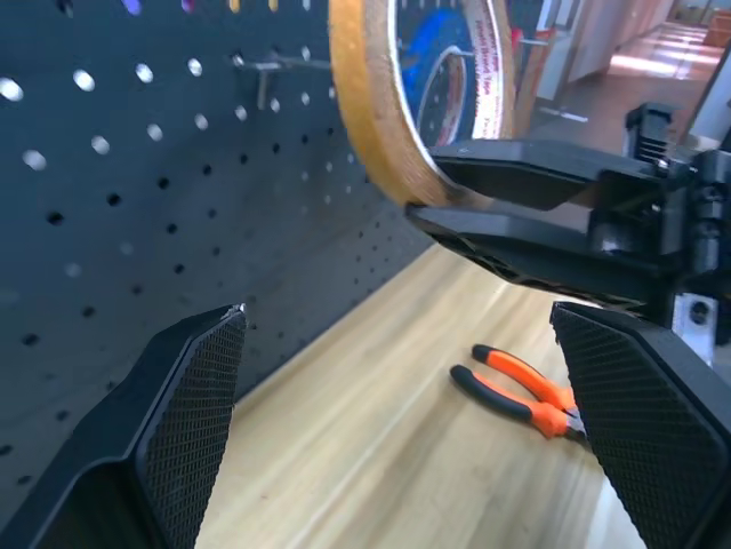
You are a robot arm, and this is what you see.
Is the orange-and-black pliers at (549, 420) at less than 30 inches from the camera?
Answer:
yep
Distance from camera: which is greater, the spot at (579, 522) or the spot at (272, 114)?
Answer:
spot at (579, 522)
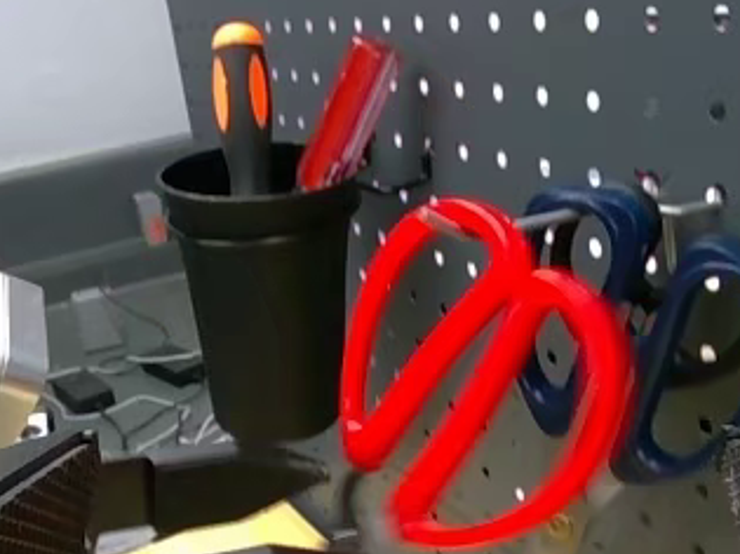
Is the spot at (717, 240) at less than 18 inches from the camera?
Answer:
yep
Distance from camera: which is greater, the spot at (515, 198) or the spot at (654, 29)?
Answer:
spot at (515, 198)
